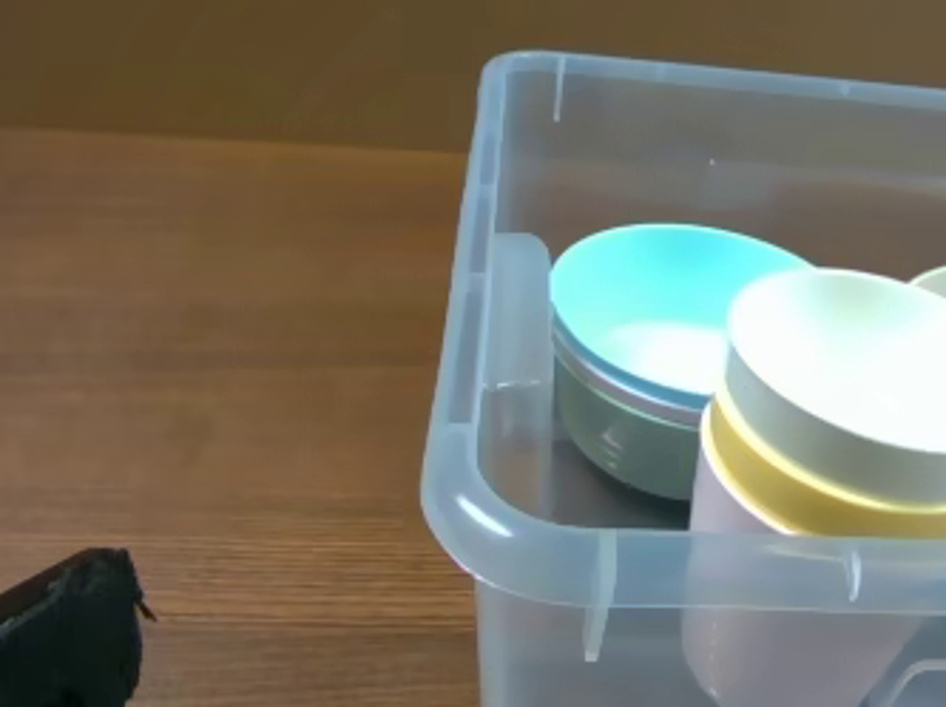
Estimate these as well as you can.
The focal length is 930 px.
the blue bowl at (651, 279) lateral offset from jaws	Right by 28 mm
the blue bowl distance from lens	397 mm
